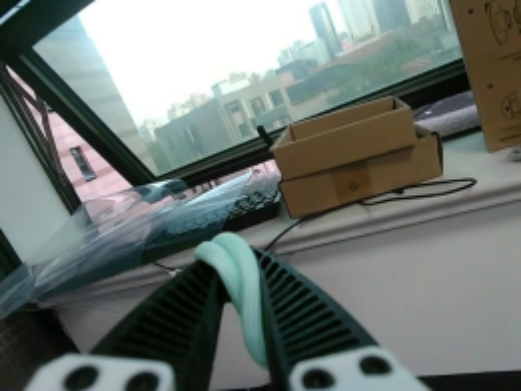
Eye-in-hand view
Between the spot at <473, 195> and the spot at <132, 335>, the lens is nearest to the spot at <132, 335>.
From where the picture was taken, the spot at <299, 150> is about fifteen inches away.
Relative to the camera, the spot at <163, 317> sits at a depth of four inches.
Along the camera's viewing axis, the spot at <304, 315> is four inches out.
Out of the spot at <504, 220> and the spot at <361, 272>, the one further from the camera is the spot at <361, 272>.
